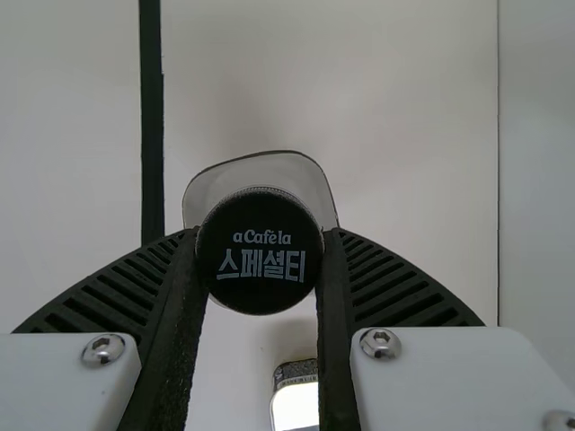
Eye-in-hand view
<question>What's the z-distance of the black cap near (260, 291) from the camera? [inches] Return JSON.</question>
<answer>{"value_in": 4.2}</answer>
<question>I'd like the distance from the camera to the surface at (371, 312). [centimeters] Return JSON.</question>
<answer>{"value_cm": 8.2}</answer>
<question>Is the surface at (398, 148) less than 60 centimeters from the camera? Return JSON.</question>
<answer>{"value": true}</answer>
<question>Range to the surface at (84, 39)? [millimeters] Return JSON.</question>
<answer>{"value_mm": 297}</answer>
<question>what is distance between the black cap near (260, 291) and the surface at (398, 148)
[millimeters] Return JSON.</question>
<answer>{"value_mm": 248}</answer>
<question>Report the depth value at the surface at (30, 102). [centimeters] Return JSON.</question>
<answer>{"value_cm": 29.5}</answer>
